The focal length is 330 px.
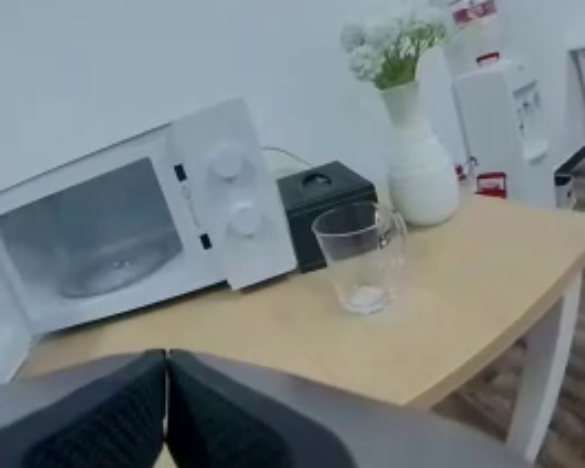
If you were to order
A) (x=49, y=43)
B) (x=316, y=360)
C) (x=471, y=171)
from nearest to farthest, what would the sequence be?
1. (x=316, y=360)
2. (x=49, y=43)
3. (x=471, y=171)

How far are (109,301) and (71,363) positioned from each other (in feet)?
0.35

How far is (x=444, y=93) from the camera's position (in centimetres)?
155.8

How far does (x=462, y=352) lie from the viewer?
29.7 centimetres

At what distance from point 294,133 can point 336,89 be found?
26.2cm

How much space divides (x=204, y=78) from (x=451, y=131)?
120.3 cm

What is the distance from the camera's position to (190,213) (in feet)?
1.45

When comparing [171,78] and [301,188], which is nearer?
[301,188]

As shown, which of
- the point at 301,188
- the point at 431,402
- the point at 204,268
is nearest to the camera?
the point at 431,402

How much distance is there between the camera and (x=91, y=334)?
0.44 m

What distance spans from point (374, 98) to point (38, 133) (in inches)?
52.84

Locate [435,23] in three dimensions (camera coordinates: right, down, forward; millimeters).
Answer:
(196, -250, 384)

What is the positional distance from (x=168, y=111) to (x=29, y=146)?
1.732 feet

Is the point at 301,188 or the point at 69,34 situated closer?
the point at 301,188

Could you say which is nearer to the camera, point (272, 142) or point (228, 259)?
point (228, 259)

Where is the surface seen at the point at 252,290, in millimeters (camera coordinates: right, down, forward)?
(-54, 81, 480)

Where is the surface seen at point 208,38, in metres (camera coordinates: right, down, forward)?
(-0.266, -0.710, 1.063)

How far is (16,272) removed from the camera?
1.332ft

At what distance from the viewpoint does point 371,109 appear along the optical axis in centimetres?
139.9

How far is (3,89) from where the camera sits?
2.581ft

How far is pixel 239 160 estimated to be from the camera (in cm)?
39.3

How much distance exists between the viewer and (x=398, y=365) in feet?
1.00

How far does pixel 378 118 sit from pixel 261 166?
1156 millimetres
